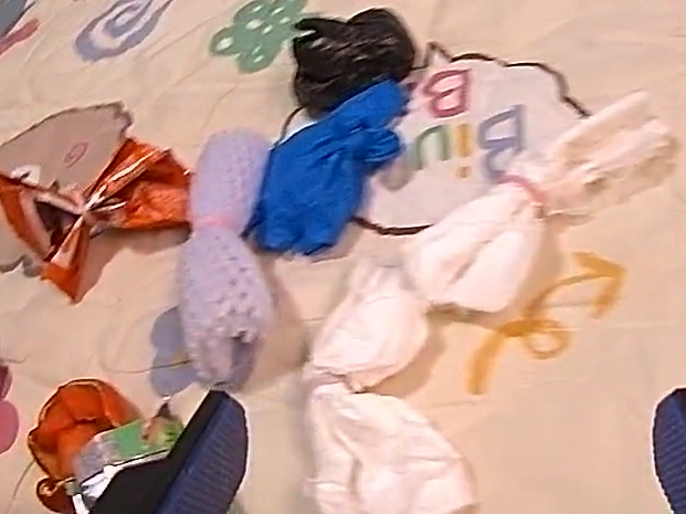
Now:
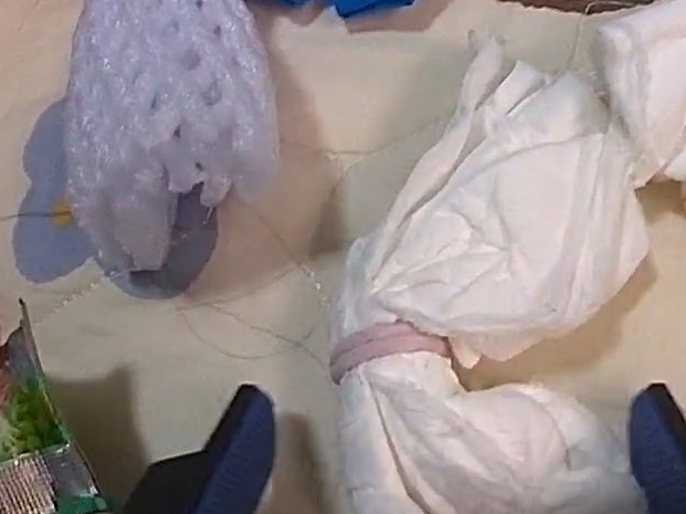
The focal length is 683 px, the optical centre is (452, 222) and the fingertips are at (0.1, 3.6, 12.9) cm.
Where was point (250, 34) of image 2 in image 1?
[257, 268]
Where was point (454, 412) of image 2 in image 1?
[347, 401]
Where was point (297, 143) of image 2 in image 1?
[287, 316]
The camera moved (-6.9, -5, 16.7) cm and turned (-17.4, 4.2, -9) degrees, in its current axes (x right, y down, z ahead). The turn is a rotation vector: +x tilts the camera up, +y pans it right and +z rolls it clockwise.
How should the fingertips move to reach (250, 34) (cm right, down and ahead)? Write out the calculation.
Match in image 1: (257, 268)
Lens distortion: noticeable, but triangulation still works here
Corrected for the turn = (257, 268) rotated by (17.4, -4.2, 9) degrees = (206, 19)
Parallax in x = 206 - 250 = -44 px
Pixels from centre = 206 - 452 = -246 px
Depth = (focal length * move right - pixels from centre * move ahead) / parallax = (683 * (-6.9) - (-246) * 16.7) / (-44) = (-4712.7 - (-4108.2)) / (-44) = -604.5 / (-44) = 13.7 cm
Right of the camera ≈ -4.3 cm
Down from the camera ≈ -4.0 cm
From the fingertips = (right, down, depth) - fingertips = (-4.3, -4.0, 13.7) - (0.1, 3.6, 12.9) = (-4.4, -7.6, 0.8) cm
Between the fingers? no
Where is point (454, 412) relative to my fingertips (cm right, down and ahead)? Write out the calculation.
Match in image 1: (347, 401)
Lens distortion: small
Corrected for the turn = (347, 401) rotated by (17.4, -4.2, 9) degrees = (288, 169)
Parallax in y = 169 - 412 = -243 px
Pixels from centre = 169 - 222 = -53 px
Depth = (focal length * move down - pixels from centre * move ahead) / parallax = (683 * (-5) - (-53) * 16.7) / (-243) = (-3415 - (-885.1)) / (-243) = -2529.9 / (-243) = 10.4 cm
Right of the camera = (x - centre x) * depth / focal length = (454 - 452) * 10.4 / 683 = 0.0 cm
Down from the camera = (y - centre y) * depth / focal length = (412 - 222) * 10.4 / 683 = 2.9 cm
From the fingertips = (right, down, depth) - fingertips = (0.0, 2.9, 10.4) - (0.1, 3.6, 12.9) = (-0.1, -0.7, -2.5) cm
Between the fingers? maybe
